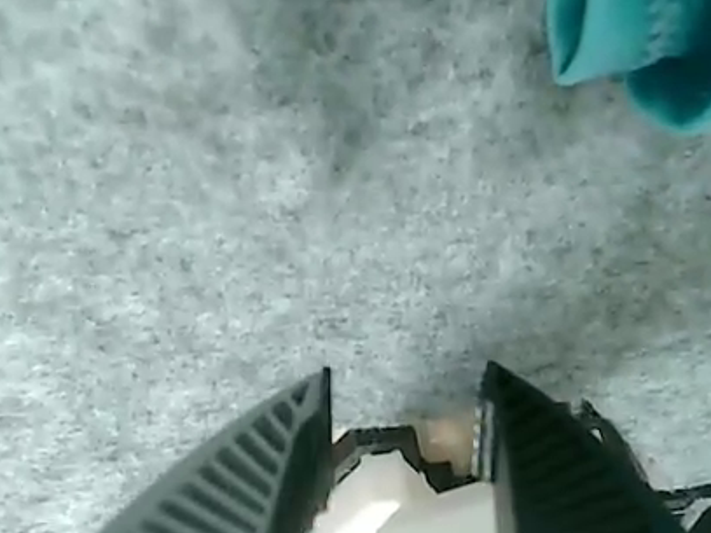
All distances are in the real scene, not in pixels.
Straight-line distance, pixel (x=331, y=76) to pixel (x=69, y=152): 0.044 meters.
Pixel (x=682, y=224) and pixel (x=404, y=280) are 0.059 meters apart.
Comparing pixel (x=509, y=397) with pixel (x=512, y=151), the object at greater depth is pixel (x=512, y=151).
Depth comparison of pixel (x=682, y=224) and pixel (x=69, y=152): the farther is pixel (x=682, y=224).
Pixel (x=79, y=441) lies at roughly 0.185 meters from the camera.
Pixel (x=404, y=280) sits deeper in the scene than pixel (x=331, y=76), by 0.036 meters.
